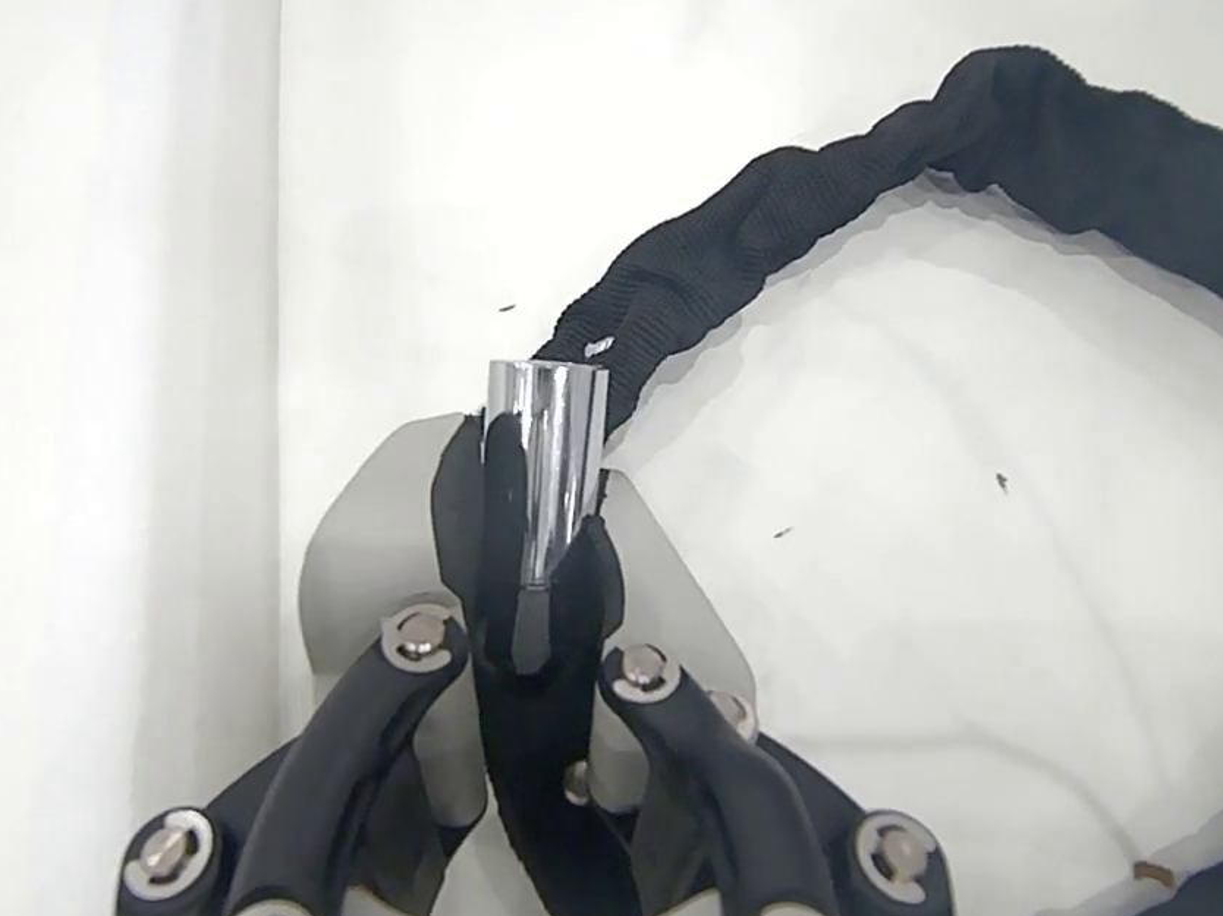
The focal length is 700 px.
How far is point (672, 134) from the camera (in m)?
0.171
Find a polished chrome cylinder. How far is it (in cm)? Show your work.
Location: (555, 400)
Endpoints: (531, 586), (550, 361)
Size in pixels = √((550 - 531)² + (586 - 361)²) = 226 px
Physical size ≈ 3.5 cm
Distance from the camera = focal length · physical size / size in pixels = 700 · 3.5 / 226 = 10.8 cm
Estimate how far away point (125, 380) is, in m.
0.114
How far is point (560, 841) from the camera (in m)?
0.109
